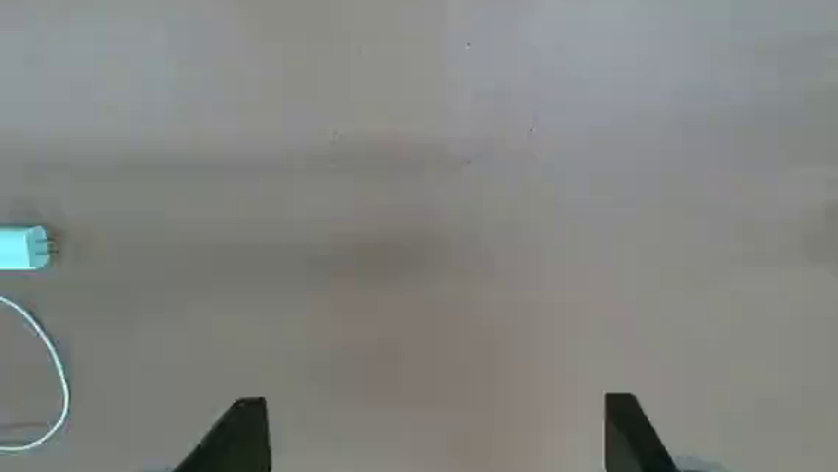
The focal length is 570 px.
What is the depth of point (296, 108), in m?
0.56
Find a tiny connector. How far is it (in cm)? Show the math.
Pixel: (27, 248)
Edges: (27, 226), (27, 269)
Size in pixels = 269 - 226 = 43 px
Physical size ≈ 4.3 cm
Distance = focal length · physical size / size in pixels = 570 · 4.3 / 43 = 57.0 cm
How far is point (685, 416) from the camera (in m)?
0.61
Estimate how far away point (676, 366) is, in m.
0.60
